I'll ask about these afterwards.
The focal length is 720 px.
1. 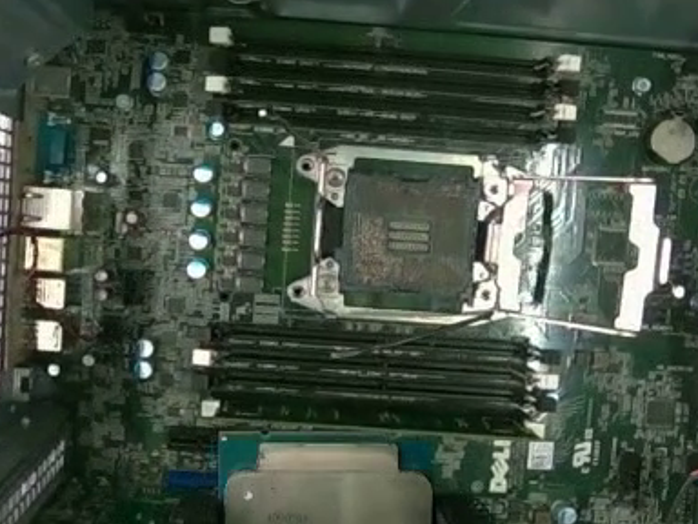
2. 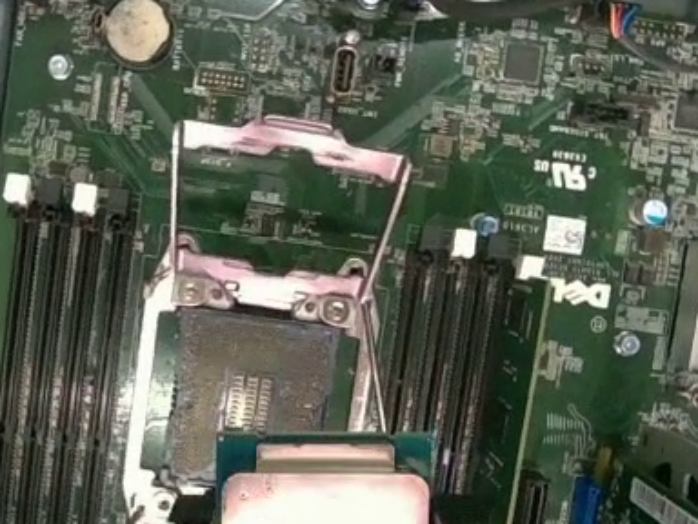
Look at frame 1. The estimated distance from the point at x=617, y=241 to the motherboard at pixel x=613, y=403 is 7 cm.
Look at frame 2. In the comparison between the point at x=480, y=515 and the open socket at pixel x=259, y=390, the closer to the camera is the point at x=480, y=515.
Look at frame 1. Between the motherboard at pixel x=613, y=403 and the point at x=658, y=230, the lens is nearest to the point at x=658, y=230.
